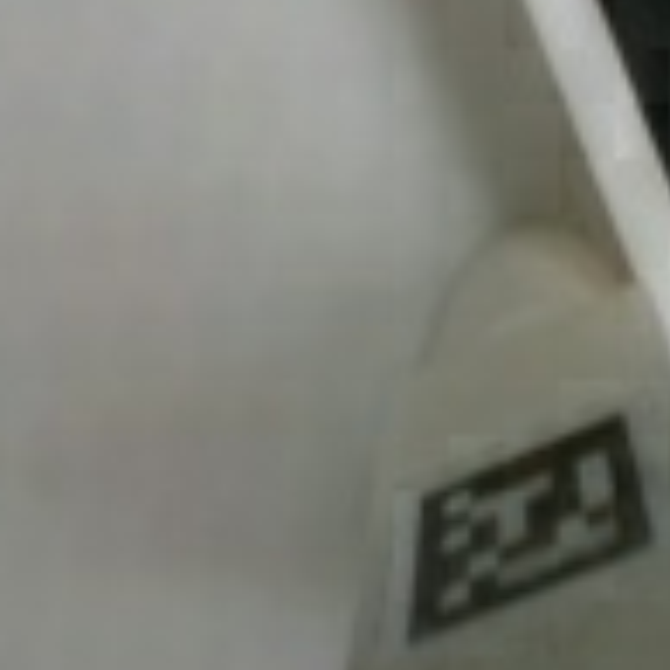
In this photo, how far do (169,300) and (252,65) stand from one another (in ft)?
0.073

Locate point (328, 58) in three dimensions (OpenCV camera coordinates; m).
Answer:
(-0.001, -0.021, 0.151)

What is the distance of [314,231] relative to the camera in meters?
0.154

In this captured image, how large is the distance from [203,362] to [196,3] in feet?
0.092

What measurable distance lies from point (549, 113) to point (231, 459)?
5.3 centimetres

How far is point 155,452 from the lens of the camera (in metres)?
0.162

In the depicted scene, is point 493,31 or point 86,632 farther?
point 86,632

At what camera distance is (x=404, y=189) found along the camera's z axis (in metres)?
0.151

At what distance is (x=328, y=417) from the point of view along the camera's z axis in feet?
0.517

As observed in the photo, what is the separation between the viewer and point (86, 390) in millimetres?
162

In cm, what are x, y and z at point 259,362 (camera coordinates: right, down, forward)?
(-1.1, 0.2, 15.8)

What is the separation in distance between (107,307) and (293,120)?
30 mm

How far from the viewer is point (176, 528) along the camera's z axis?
16.3cm

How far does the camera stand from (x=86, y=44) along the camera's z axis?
0.155m

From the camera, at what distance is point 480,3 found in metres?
0.147

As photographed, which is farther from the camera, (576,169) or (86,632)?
(86,632)

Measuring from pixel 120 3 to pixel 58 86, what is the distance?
0.011 metres

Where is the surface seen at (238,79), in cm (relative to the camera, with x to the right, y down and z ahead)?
(-1.3, -1.9, 15.3)

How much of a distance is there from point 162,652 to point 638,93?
0.083 m

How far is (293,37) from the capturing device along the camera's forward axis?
0.495 ft
